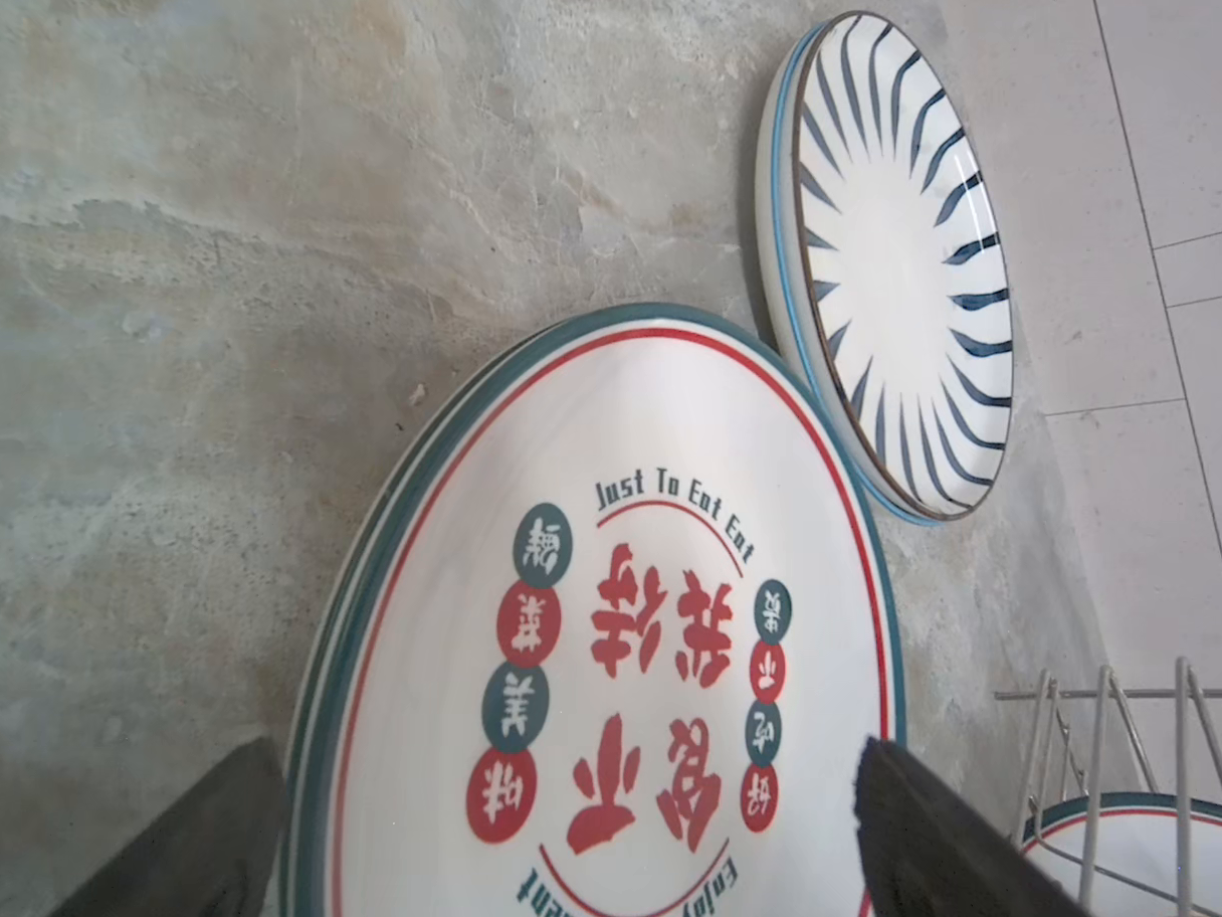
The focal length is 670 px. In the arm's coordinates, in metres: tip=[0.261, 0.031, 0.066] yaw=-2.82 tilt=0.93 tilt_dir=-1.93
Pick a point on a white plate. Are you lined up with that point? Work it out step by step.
White plate: at (884, 279)
Where the gripper would land, going straight down: (411, 724)
Error right in the picture ≈ 0.221 m
Error up in the picture ≈ 0.135 m
Picture right, in the arm's axes = (cos(yaw), sin(yaw)) = (cos(-2.82), sin(-2.82)) = (-0.949, -0.316)
Picture up, in the arm's axes = (-sin(yaw), cos(yaw)) = (0.316, -0.949)
Move = error right × picture right + error up × picture up = 0.221 × (-0.949, -0.316) + 0.135 × (0.316, -0.949) = (-0.167, -0.198) m
New position = tip + move = (0.261, 0.031) + (-0.167, -0.198) = (0.094, -0.167) m
Length of the move = √((-0.167)² + (-0.198)²) = 0.259 m
Lined up (within 0.02 m)? 0.259 ≥ 0.02, so no
